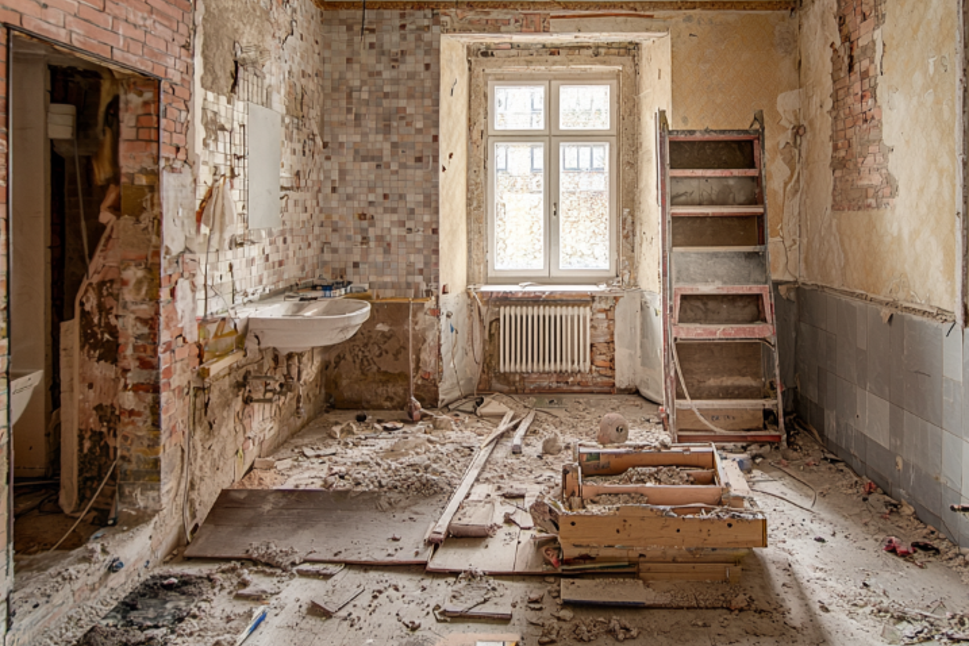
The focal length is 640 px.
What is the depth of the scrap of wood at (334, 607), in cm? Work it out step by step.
Edges: (309, 605), (363, 592)
Physical size ≈ 20.9 cm
Size in the image = √((363 − 309)² + (605 − 592)²) = 56 px
Depth = focal length × physical size ÷ size in the image = 640 × 20.9 ÷ 56 = 238.9 cm
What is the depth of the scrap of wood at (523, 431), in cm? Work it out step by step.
Edges: (532, 410), (516, 454)
Physical size ≈ 30.3 cm
Size in the image = √((532 − 516)² + (454 − 410)²) = 47 px
Depth = focal length × physical size ÷ size in the image = 640 × 30.3 ÷ 47 = 412.6 cm
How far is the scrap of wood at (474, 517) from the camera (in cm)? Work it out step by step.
Edges: (448, 524), (493, 524)
Physical size ≈ 21.2 cm
Size in the image = 493 − 448 = 45 px
Depth = focal length × physical size ÷ size in the image = 640 × 21.2 ÷ 45 = 301.5 cm
